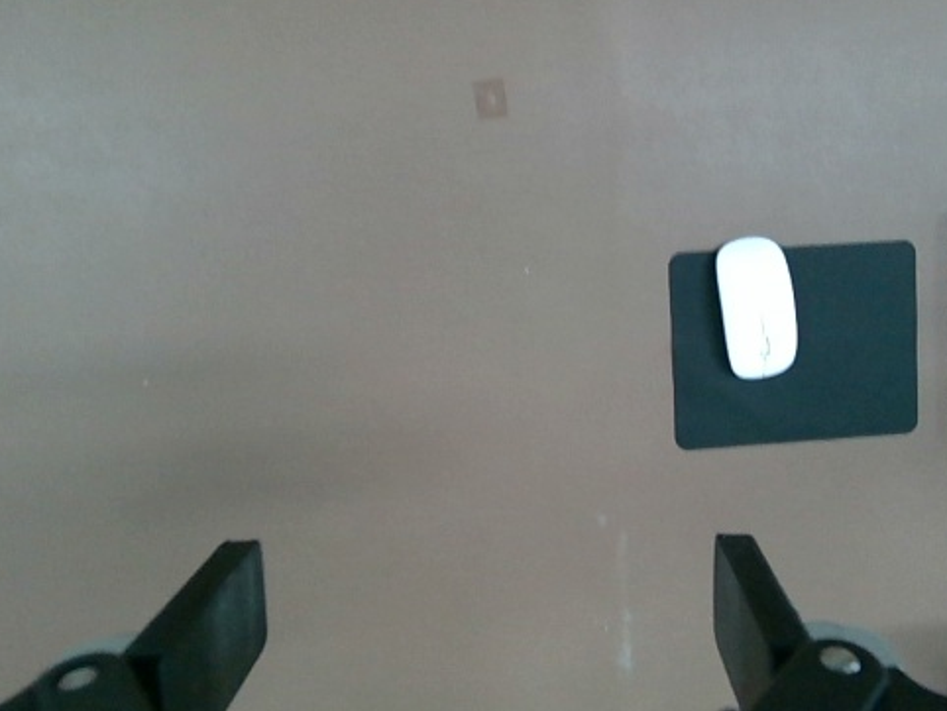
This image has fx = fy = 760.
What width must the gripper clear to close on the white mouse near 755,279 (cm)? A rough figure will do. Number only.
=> 6
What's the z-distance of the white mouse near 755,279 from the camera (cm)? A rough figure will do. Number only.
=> 60
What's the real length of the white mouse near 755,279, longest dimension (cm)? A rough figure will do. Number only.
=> 11
